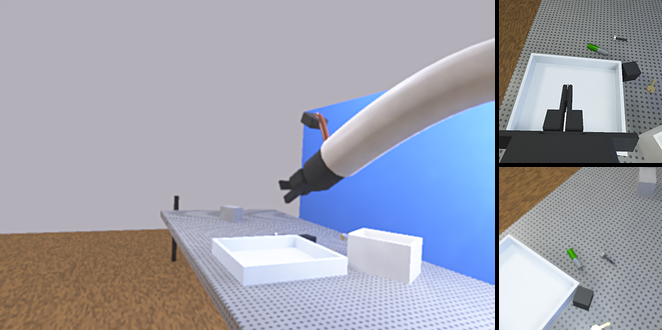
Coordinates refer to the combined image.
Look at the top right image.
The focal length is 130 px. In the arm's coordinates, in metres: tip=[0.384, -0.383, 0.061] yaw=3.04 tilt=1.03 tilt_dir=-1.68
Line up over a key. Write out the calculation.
Key: pixel (651, 87)
Spot straight below the gripper: (570, 113)
Error right in the image ≈ 0.221 m
Error up in the image ≈ 0.077 m
Image right, in the arm's axes = (cos(yaw), sin(yaw)) = (cos(3.04), sin(3.04)) = (-0.995, 0.101)
Image up, in the arm's axes = (-sin(yaw), cos(yaw)) = (-0.101, -0.995)
Move = error right * image right + error up * image up = 0.221 * (-0.995, 0.101) + 0.077 * (-0.101, -0.995) = (-0.228, -0.054) m
New position = tip + move = (0.384, -0.383) + (-0.228, -0.054) = (0.156, -0.437) m
Length of the move = sqrt((-0.228)^2 + (-0.054)^2) = 0.234 m
Lined up before the move (within 0.02 m)? 0.234 >= 0.02, so no
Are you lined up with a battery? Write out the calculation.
Battery: pixel (597, 49)
Spot straight below the gripper: (570, 113)
Error right in the image ≈ 0.080 m
Error up in the image ≈ 0.196 m
Image right, in the arm's axes = (cos(yaw), sin(yaw)) = (cos(3.04), sin(3.04)) = (-0.995, 0.101)
Image up, in the arm's axes = (-sin(yaw), cos(yaw)) = (-0.101, -0.995)
Move = error right * image right + error up * image up = 0.080 * (-0.995, 0.101) + 0.196 * (-0.101, -0.995) = (-0.099, -0.187) m
New position = tip + move = (0.384, -0.383) + (-0.099, -0.187) = (0.285, -0.570) m
Length of the move = sqrt((-0.099)^2 + (-0.187)^2) = 0.212 m
Lined up (within 0.02 m)? 0.212 >= 0.02, so no
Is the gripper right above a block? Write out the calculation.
Block: pixel (630, 71)
Spot straight below the gripper: (570, 113)
Error right in the image ≈ 0.154 m
Error up in the image ≈ 0.104 m
Image right, in the arm's axes = (cos(yaw), sin(yaw)) = (cos(3.04), sin(3.04)) = (-0.995, 0.101)
Image up, in the arm's axes = (-sin(yaw), cos(yaw)) = (-0.101, -0.995)
Move = error right * image right + error up * image up = 0.154 * (-0.995, 0.101) + 0.104 * (-0.101, -0.995) = (-0.164, -0.088) m
New position = tip + move = (0.384, -0.383) + (-0.164, -0.088) = (0.220, -0.471) m
Length of the move = sqrt((-0.164)^2 + (-0.088)^2) = 0.186 m
Lined up (within 0.02 m)? 0.186 >= 0.02, so no
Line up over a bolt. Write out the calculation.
Bolt: pixel (618, 38)
Spot straight below the gripper: (570, 113)
Error right in the image ≈ 0.153 m
Error up in the image ≈ 0.246 m
Image right, in the arm's axes = (cos(yaw), sin(yaw)) = (cos(3.04), sin(3.04)) = (-0.995, 0.101)
Image up, in the arm's axes = (-sin(yaw), cos(yaw)) = (-0.101, -0.995)
Move = error right * image right + error up * image up = 0.153 * (-0.995, 0.101) + 0.246 * (-0.101, -0.995) = (-0.177, -0.229) m
New position = tip + move = (0.384, -0.383) + (-0.177, -0.229) = (0.207, -0.612) m
Length of the move = sqrt((-0.177)^2 + (-0.229)^2) = 0.289 m
Lined up before the move (within 0.02 m)? 0.289 >= 0.02, so no
